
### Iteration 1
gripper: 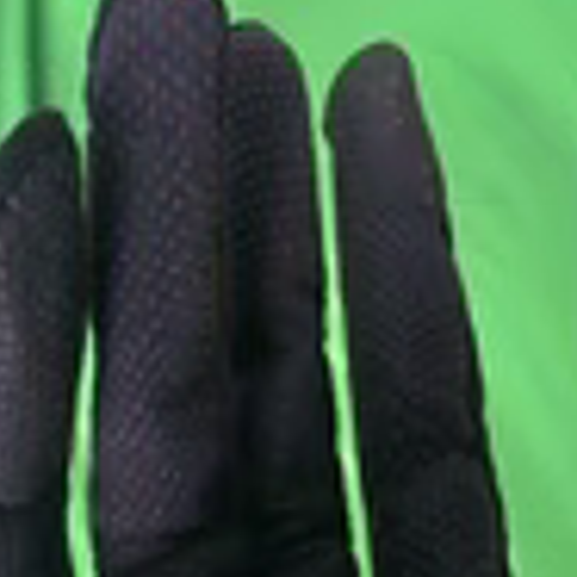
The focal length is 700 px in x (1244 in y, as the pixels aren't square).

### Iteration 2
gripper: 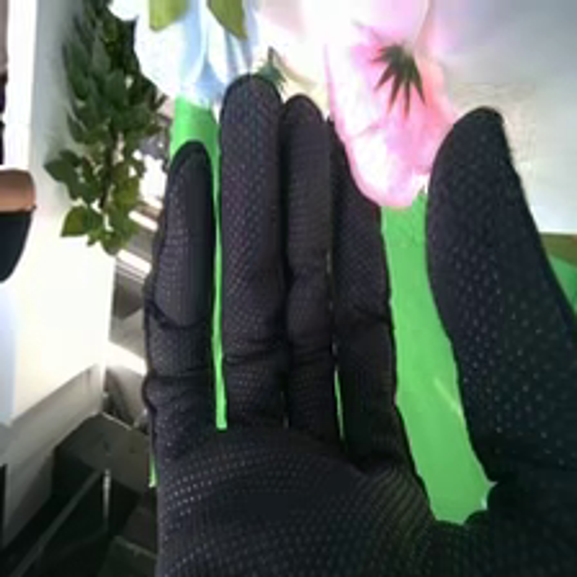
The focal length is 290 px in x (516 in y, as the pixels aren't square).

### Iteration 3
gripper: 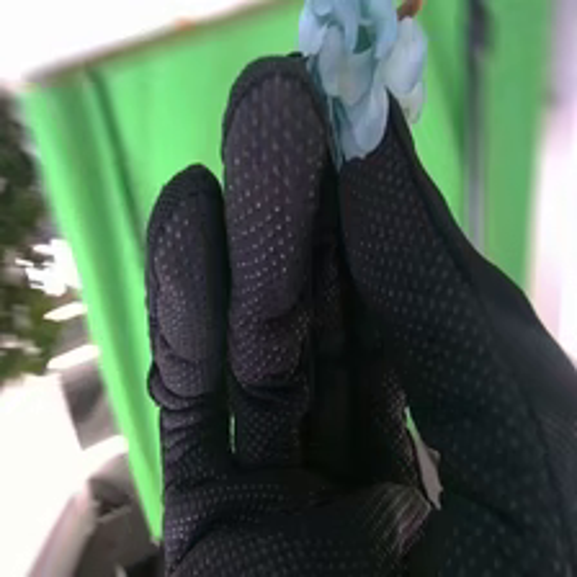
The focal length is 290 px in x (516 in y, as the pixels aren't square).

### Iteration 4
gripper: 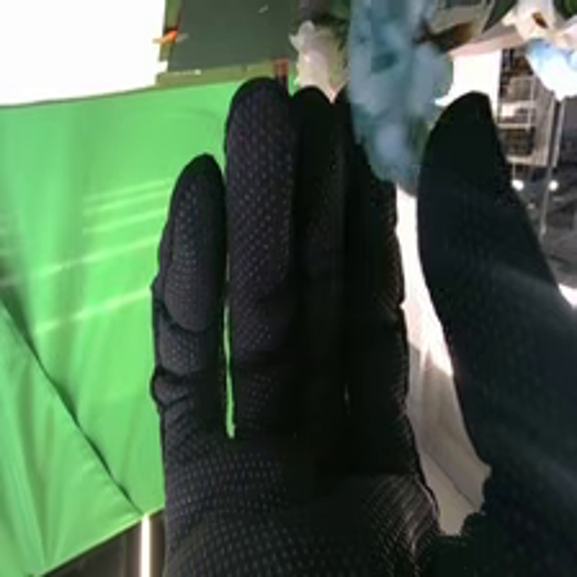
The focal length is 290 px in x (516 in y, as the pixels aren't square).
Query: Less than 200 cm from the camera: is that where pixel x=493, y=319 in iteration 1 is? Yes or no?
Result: Yes
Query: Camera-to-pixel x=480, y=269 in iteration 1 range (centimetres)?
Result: 123 cm
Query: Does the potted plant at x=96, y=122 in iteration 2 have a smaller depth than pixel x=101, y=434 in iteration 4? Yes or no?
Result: No
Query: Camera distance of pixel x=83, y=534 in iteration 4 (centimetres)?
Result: 113 cm
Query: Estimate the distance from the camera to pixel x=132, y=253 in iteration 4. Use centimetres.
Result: 113 cm
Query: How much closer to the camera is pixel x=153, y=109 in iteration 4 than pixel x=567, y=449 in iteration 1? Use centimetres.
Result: 17 cm
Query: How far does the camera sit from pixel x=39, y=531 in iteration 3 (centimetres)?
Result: 266 cm
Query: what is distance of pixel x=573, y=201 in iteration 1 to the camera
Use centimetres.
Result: 124 cm
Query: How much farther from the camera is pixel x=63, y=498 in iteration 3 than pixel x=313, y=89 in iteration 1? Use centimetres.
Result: 178 cm
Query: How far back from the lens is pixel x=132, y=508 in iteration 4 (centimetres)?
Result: 119 cm
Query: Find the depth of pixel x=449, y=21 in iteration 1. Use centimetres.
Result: 120 cm
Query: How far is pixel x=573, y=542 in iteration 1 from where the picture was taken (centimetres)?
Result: 129 cm
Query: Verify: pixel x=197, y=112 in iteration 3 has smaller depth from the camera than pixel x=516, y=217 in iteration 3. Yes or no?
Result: Yes
